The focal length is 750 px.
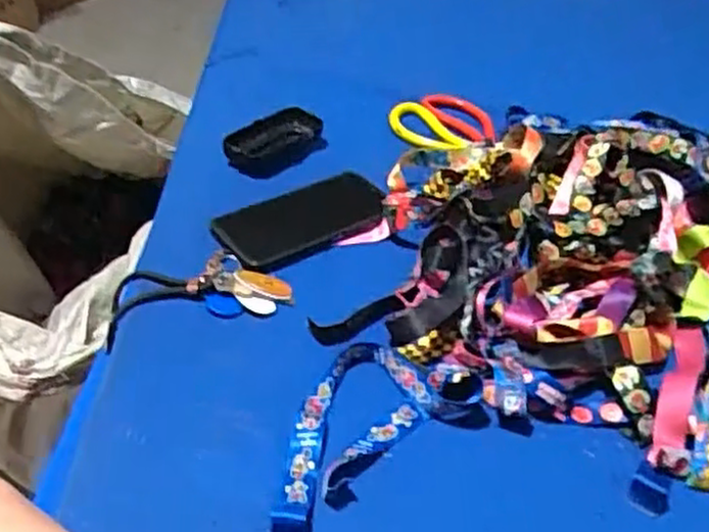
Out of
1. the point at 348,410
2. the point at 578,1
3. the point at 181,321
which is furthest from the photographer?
the point at 578,1

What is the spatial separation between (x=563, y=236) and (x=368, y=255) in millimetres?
163

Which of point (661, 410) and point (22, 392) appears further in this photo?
point (22, 392)

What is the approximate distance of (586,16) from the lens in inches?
54.89

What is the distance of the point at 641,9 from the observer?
4.438ft

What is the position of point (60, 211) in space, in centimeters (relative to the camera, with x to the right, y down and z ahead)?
(-57.7, -10.6, 143.7)

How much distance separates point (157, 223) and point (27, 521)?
22.73 inches

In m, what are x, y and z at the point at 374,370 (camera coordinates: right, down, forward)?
(0.014, 0.074, 0.546)

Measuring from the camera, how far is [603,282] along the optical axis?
618 mm

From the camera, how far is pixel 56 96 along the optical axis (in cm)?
91.9

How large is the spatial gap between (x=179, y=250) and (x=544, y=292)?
48.4 centimetres

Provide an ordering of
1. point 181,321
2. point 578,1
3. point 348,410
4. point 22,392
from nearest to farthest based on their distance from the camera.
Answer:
point 348,410 < point 181,321 < point 22,392 < point 578,1

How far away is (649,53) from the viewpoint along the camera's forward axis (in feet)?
4.699

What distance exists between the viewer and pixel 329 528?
18.26 inches

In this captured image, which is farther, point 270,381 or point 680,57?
point 680,57

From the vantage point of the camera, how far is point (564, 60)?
1.478 meters

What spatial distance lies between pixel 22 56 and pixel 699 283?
30.60 inches

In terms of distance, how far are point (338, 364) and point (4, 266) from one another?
2.728 ft

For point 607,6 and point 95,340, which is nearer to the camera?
point 95,340

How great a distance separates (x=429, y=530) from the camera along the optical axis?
0.474m

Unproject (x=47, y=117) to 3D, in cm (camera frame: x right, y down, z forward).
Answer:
(-40.6, -19.5, 96.0)

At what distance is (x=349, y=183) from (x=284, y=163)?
2.85 inches

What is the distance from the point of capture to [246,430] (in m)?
0.507
